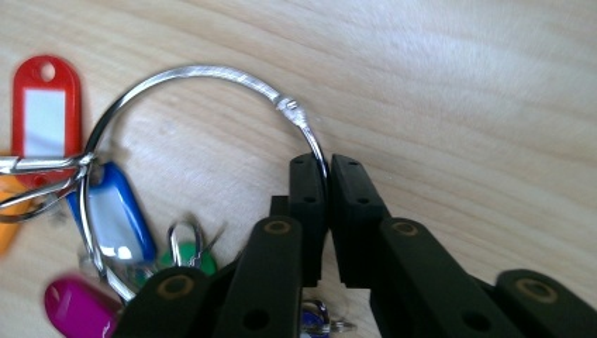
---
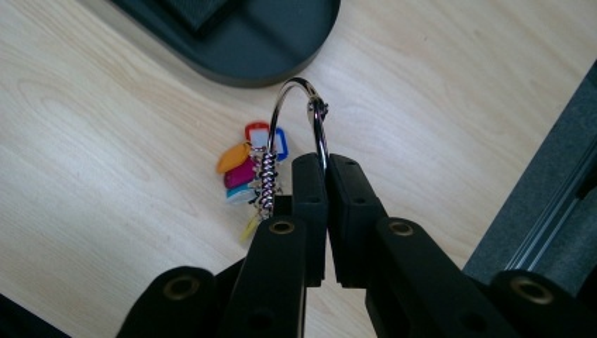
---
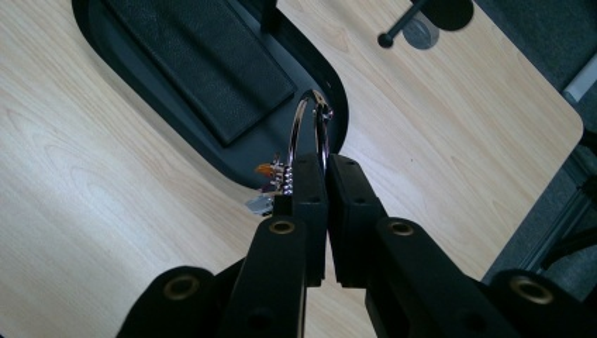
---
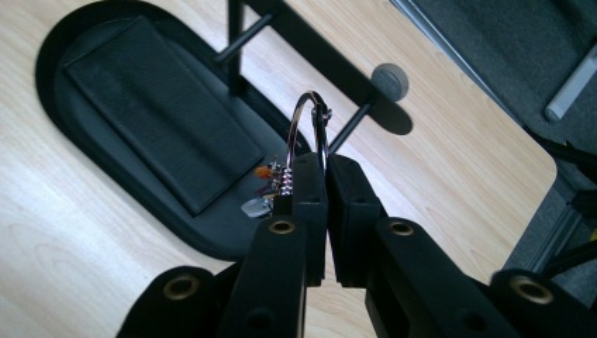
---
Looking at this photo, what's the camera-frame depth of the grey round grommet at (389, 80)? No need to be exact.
Around 37cm
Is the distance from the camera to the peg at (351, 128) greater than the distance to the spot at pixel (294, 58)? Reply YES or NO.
NO
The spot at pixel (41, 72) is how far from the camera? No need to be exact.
Around 28cm
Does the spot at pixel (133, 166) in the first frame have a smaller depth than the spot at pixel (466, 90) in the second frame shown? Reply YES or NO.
YES
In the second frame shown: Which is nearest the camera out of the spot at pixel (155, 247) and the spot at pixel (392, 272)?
The spot at pixel (392, 272)
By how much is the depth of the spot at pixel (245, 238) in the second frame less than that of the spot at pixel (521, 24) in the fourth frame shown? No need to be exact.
98cm
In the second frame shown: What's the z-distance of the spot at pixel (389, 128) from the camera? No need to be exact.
Around 28cm
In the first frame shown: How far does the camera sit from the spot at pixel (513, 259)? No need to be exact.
Around 12cm
